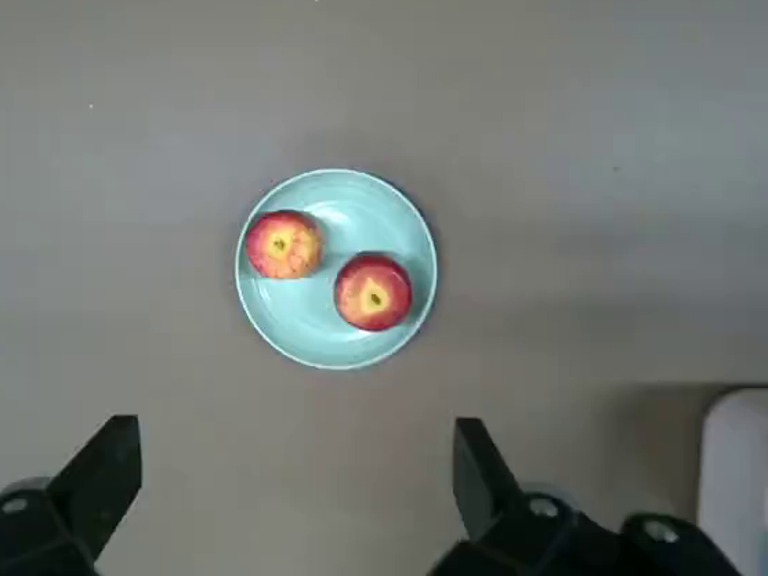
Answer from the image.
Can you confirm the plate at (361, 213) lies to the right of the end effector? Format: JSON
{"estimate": true}
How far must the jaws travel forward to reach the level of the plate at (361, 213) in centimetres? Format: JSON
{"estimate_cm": 39.4}
